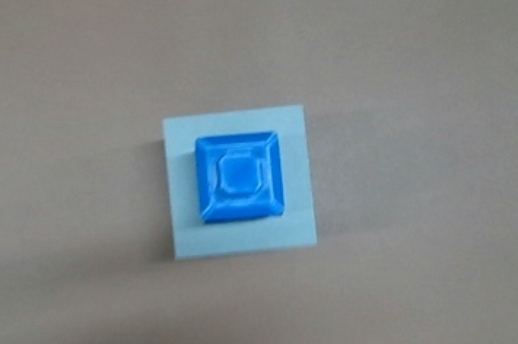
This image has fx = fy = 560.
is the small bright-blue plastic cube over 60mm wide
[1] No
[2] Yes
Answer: [1] No
